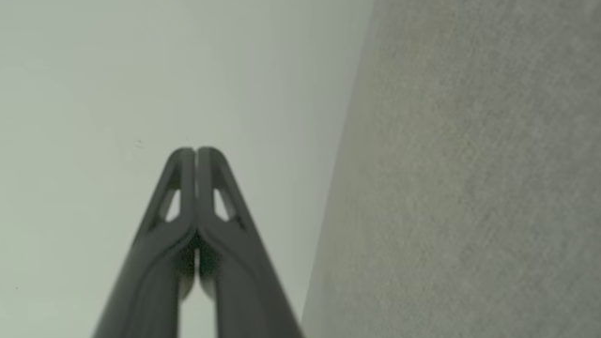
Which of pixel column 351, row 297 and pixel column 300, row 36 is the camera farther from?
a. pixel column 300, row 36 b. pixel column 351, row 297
a
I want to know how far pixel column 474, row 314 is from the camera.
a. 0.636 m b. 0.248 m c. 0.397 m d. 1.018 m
b
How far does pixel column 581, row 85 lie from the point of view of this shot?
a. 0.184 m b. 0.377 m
a
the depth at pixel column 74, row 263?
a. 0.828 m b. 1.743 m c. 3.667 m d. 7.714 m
a
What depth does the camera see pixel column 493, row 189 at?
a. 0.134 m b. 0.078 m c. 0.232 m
c
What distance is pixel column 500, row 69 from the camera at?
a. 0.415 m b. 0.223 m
b
